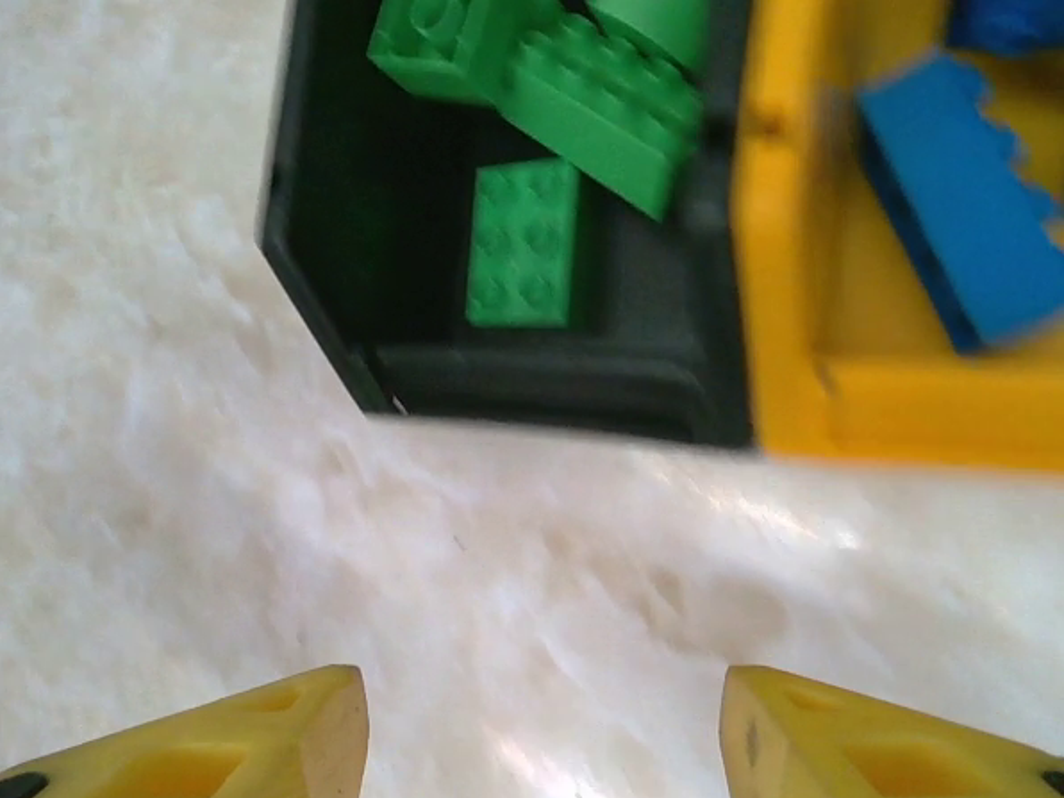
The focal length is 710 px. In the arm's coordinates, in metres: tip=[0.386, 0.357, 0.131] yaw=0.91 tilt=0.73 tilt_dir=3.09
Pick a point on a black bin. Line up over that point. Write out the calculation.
Black bin: at (504, 382)
Going straight down, the gripper lands at: (732, 608)
Gap right in the image ~ -0.048 m
Gap up in the image ~ 0.060 m
Image right, in the arm's axes = (cos(yaw), sin(yaw)) = (cos(0.91), sin(0.91)) = (0.614, 0.790)
Image up, in the arm's axes = (-sin(yaw), cos(yaw)) = (-0.790, 0.614)
Move = gap right * image right + gap up * image up = -0.048 * (0.614, 0.790) + 0.060 * (-0.790, 0.614) = (-0.077, -0.001) m
New position = tip + move = (0.386, 0.357) + (-0.077, -0.001) = (0.309, 0.356) m
Distance to move = sqrt((-0.077)**2 + (-0.001)**2) = 0.077 m
Already lined up (within 0.02 m)? 0.077 >= 0.02, so no
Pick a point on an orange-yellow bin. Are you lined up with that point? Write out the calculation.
Orange-yellow bin: at (779, 266)
Going straight down, the gripper lands at: (732, 608)
Gap right in the image ~ 0.027 m
Gap up in the image ~ 0.069 m
Image right, in the arm's axes = (cos(yaw), sin(yaw)) = (cos(0.91), sin(0.91)) = (0.614, 0.790)
Image up, in the arm's axes = (-sin(yaw), cos(yaw)) = (-0.790, 0.614)
Move = gap right * image right + gap up * image up = 0.027 * (0.614, 0.790) + 0.069 * (-0.790, 0.614) = (-0.038, 0.064) m
New position = tip + move = (0.386, 0.357) + (-0.038, 0.064) = (0.348, 0.421) m
Distance to move = sqrt((-0.038)**2 + 0.064**2) = 0.074 m
Lined up (within 0.02 m)? 0.074 >= 0.02, so no
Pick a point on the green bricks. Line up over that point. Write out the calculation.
Green bricks: at (584, 108)
Going straight down, the gripper lands at: (732, 608)
Gap right in the image ~ -0.026 m
Gap up in the image ~ 0.136 m
Image right, in the arm's axes = (cos(yaw), sin(yaw)) = (cos(0.91), sin(0.91)) = (0.614, 0.790)
Image up, in the arm's axes = (-sin(yaw), cos(yaw)) = (-0.790, 0.614)
Move = gap right * image right + gap up * image up = -0.026 * (0.614, 0.790) + 0.136 * (-0.790, 0.614) = (-0.123, 0.063) m
New position = tip + move = (0.386, 0.357) + (-0.123, 0.063) = (0.263, 0.420) m
Distance to move = sqrt((-0.123)**2 + 0.063**2) = 0.138 m
Already lined up (within 0.02 m)? 0.138 >= 0.02, so no
